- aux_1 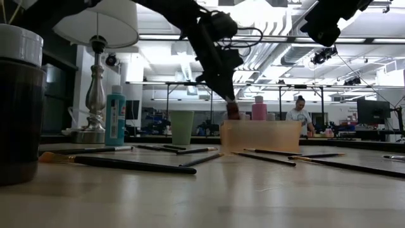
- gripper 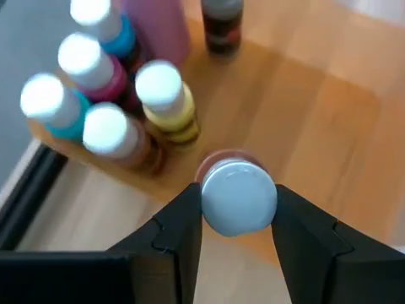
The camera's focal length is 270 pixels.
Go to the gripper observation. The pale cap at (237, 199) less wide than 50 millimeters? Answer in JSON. {"result": true}
